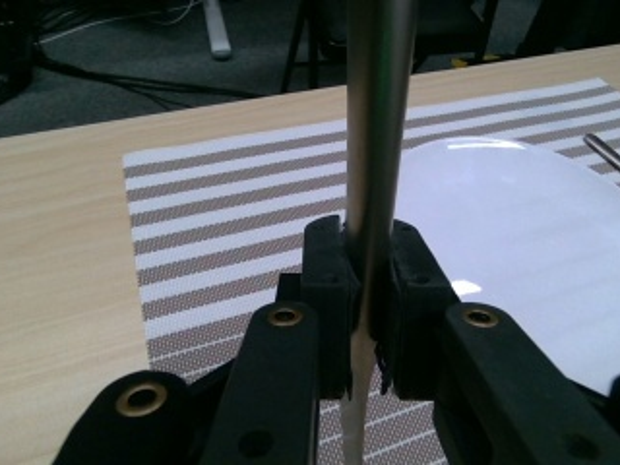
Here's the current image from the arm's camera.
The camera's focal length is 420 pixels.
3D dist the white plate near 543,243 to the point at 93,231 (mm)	287
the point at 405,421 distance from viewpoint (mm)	202
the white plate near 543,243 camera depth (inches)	11
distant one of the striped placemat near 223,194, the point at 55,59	point at 55,59
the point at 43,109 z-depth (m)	1.38
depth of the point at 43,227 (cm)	27
